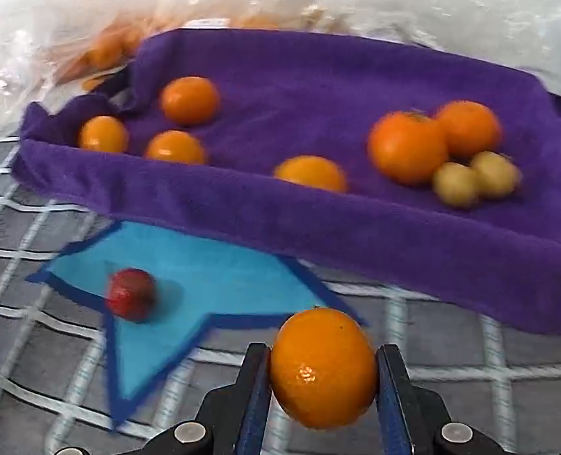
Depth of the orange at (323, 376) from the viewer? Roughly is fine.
10 centimetres
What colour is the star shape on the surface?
The star shape is light blue with a darker blue border.
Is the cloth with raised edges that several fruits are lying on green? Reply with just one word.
Purple
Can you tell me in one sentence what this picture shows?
A gripper holds an orange fruit above a grey checked surface, with more fruit lying on a fabric area behind it and a small round fruit off to the left.
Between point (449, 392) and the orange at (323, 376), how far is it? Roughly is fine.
7 centimetres
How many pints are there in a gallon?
Eight pints
